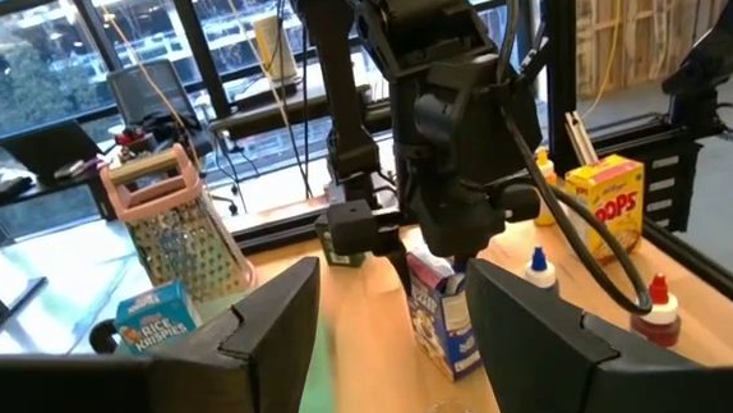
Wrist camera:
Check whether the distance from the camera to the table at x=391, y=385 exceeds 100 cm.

No.

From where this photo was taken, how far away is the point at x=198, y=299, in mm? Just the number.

603

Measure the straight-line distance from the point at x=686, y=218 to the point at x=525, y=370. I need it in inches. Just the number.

36.5

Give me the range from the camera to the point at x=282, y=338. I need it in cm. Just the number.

7.2

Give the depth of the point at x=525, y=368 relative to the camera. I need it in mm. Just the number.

77

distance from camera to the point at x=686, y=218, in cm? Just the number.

80.0

